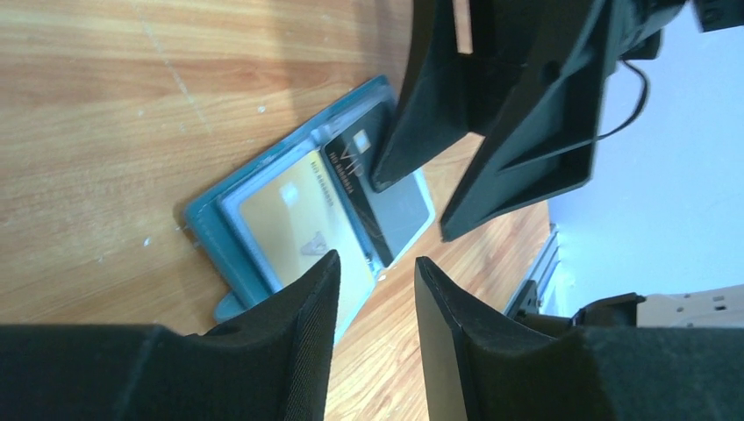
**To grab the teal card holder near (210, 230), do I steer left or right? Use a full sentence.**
Compared with the jaws, the teal card holder near (210, 230) is off to the left.

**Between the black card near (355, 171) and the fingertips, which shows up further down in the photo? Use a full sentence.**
In the photo, the fingertips appear further down.

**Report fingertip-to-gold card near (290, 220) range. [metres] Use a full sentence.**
Measured from the fingertips, the gold card near (290, 220) is 0.049 m away.

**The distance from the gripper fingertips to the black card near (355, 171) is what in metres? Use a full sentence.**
The distance from the fingertips to the black card near (355, 171) is 0.072 m.

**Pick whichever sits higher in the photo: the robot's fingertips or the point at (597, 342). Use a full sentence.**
The robot's fingertips are higher in the photo.

